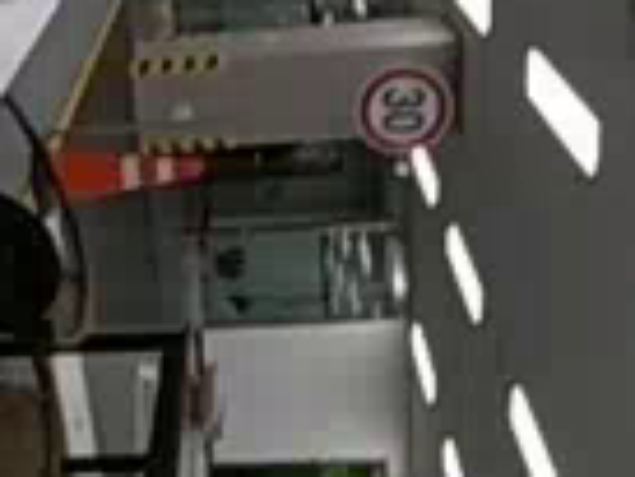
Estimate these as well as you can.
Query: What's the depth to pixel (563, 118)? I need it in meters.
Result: 5.50 meters
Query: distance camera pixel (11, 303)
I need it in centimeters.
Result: 166 centimeters
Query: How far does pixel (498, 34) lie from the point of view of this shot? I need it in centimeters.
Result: 659 centimeters
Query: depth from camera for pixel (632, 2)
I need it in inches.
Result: 178 inches
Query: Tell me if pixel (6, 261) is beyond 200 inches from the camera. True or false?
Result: false
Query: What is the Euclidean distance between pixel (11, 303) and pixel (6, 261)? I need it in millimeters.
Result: 73 millimeters
